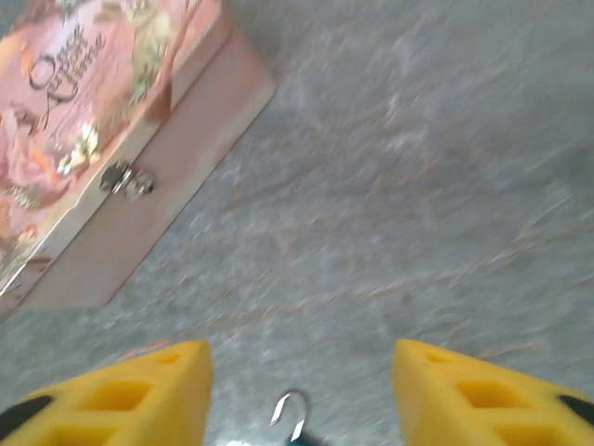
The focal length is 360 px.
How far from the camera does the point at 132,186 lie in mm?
235

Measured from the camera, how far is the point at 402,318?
8.52 inches

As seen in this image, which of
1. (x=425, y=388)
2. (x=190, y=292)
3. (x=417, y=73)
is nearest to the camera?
(x=425, y=388)

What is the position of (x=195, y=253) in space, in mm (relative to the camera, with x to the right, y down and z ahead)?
(-81, 26, 279)

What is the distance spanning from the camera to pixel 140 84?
0.711 ft

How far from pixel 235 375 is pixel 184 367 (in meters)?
0.187

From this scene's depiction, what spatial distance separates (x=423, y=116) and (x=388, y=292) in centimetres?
11.7

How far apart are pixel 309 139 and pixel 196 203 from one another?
0.338ft

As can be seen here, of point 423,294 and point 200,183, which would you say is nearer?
point 423,294

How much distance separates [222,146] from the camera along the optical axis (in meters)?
0.278

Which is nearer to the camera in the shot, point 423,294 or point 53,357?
point 423,294

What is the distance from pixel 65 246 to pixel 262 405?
16.2 cm

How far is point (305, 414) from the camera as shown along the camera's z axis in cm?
22.4

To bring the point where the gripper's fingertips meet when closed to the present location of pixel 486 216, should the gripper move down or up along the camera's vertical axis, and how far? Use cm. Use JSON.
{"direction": "up", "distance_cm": 3.7}

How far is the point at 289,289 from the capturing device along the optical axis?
0.805 feet

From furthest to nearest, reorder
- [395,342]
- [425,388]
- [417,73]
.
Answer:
1. [417,73]
2. [395,342]
3. [425,388]

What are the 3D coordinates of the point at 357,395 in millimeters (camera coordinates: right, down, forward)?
(34, 105, 216)

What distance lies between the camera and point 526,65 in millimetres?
223

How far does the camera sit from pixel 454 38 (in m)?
0.243

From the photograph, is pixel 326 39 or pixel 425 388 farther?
pixel 326 39

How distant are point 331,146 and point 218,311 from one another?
0.143m

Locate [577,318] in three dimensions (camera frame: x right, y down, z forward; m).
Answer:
(0.144, 0.051, 0.186)

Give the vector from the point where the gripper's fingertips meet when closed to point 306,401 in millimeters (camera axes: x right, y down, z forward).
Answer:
(3, 78, 132)

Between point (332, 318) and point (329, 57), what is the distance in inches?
7.51

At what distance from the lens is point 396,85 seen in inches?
9.85

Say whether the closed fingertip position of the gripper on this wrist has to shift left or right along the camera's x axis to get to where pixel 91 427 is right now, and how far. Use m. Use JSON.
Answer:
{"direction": "left", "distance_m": 0.035}

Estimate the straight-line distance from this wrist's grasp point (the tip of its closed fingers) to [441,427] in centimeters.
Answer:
3.8
